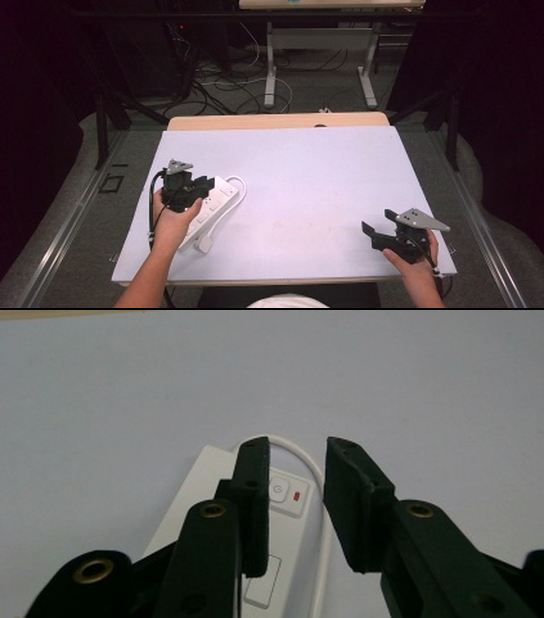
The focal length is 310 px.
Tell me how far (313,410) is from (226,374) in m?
0.09

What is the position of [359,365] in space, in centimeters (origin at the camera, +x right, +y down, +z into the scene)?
(9.5, -10.7, 33.6)

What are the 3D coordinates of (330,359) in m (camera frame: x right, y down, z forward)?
(0.063, -0.113, 0.335)

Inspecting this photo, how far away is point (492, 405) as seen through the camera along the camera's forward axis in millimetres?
329

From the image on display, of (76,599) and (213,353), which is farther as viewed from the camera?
(213,353)

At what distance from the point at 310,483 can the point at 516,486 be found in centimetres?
19.6

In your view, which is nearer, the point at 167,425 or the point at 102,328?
the point at 167,425

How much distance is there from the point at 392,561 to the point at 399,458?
21.5 centimetres

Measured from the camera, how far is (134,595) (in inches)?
2.50

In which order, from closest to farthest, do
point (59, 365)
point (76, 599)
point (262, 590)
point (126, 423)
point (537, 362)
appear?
point (76, 599) → point (262, 590) → point (126, 423) → point (59, 365) → point (537, 362)

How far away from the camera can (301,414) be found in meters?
0.29

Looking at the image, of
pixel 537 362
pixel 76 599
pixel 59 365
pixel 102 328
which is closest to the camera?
pixel 76 599

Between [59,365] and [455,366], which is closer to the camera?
[59,365]

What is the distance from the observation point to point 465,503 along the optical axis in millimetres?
254

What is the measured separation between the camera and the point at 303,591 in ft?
0.65

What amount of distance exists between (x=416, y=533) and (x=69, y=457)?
247 mm

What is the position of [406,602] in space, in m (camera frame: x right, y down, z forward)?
(0.029, 0.030, 0.067)

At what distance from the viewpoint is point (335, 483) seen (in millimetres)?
98

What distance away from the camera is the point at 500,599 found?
50 mm

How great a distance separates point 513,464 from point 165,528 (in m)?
0.31

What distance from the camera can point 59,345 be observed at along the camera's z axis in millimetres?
296

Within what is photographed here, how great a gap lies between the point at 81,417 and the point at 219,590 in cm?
25.5

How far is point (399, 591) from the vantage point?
0.234ft
